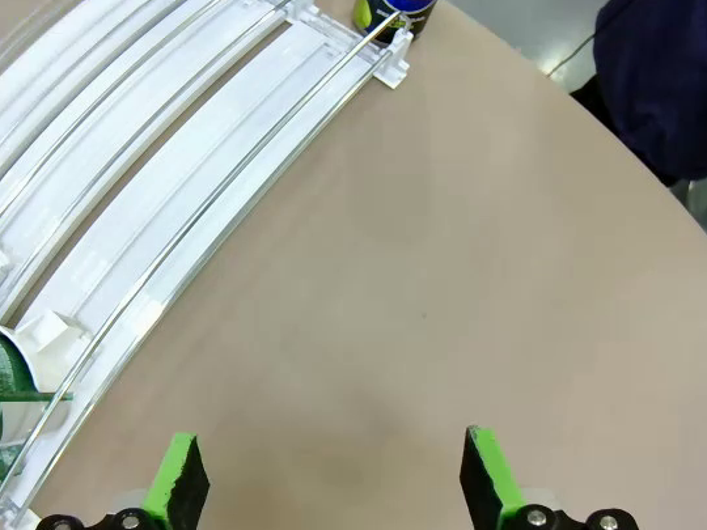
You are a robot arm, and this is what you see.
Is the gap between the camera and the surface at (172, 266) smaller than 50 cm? Yes
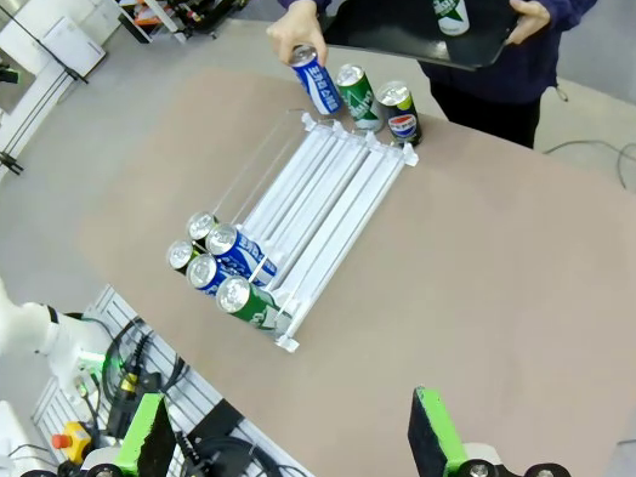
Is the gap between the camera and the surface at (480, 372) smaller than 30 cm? No
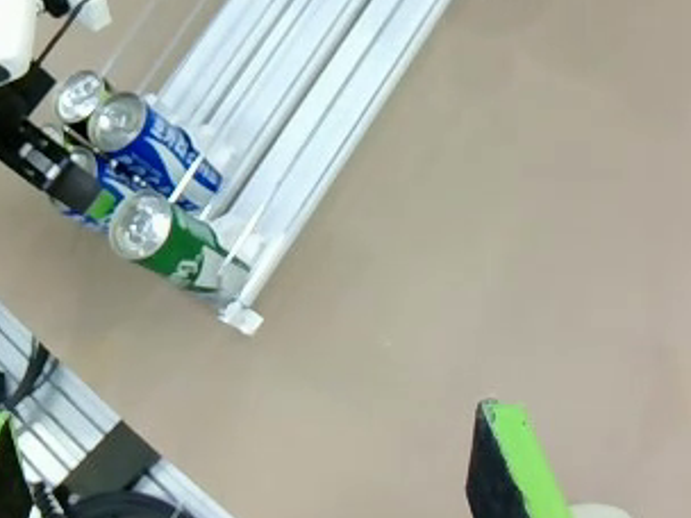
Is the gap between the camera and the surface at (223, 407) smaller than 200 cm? Yes
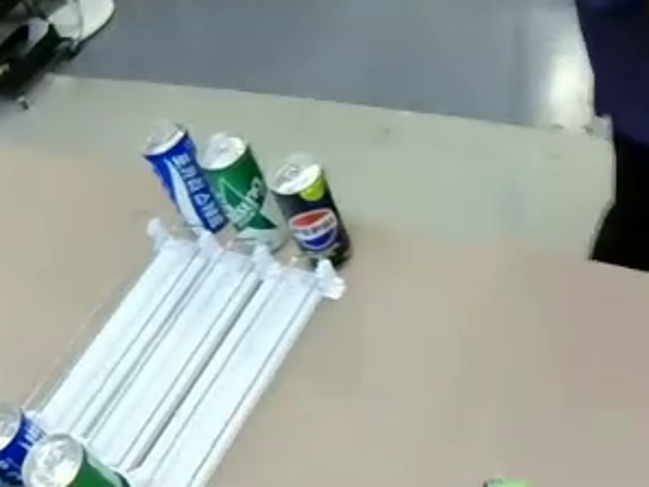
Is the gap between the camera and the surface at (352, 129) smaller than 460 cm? Yes
